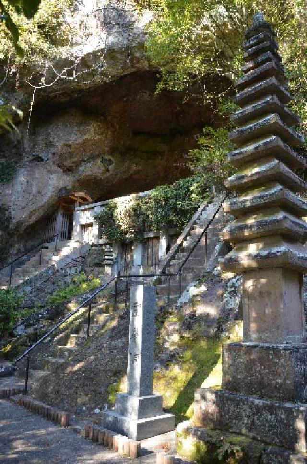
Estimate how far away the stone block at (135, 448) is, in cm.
456.6
